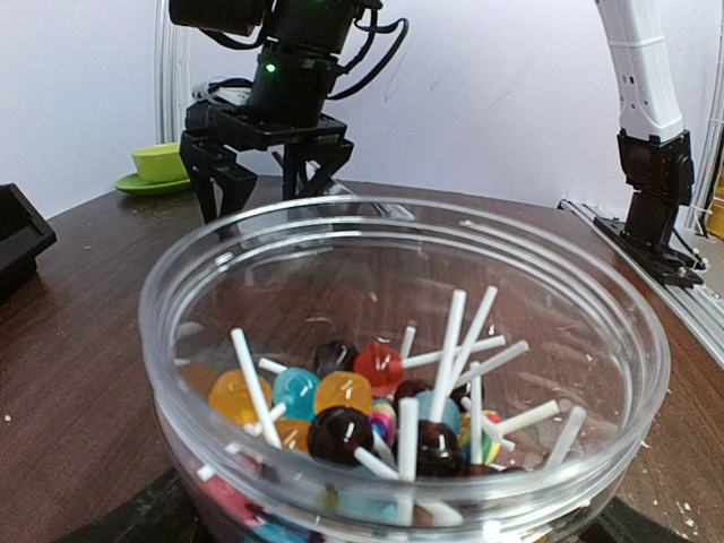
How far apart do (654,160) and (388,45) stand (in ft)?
1.409

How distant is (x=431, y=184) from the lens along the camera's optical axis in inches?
24.26

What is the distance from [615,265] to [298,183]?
1.099ft

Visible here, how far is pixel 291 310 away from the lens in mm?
231

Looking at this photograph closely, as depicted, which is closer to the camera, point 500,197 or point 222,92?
point 222,92

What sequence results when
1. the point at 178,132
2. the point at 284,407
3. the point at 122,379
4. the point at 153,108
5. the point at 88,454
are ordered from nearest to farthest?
1. the point at 284,407
2. the point at 88,454
3. the point at 122,379
4. the point at 153,108
5. the point at 178,132

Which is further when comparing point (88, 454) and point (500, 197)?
point (500, 197)

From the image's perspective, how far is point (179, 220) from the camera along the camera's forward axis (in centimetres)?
37.1

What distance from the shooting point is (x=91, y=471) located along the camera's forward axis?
0.109 m

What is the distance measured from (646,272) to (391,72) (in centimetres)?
47.4

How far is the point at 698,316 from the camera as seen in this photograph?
0.254 m

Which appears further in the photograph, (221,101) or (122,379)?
(221,101)

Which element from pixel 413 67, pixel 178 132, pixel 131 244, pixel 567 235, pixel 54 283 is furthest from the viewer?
pixel 178 132

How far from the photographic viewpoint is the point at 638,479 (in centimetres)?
12.2

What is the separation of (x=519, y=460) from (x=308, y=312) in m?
0.147

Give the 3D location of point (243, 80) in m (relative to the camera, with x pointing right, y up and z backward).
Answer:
(-0.105, 0.165, -0.271)

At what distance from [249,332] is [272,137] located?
0.122 metres

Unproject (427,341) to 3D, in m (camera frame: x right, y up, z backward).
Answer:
(0.031, -0.033, -0.211)

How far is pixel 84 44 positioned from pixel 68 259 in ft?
1.228

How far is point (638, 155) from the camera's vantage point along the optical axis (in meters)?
0.334

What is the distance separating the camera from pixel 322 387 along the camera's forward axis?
8.8 cm

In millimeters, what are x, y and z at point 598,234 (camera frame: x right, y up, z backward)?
(299, 63, -438)

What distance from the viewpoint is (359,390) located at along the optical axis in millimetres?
88
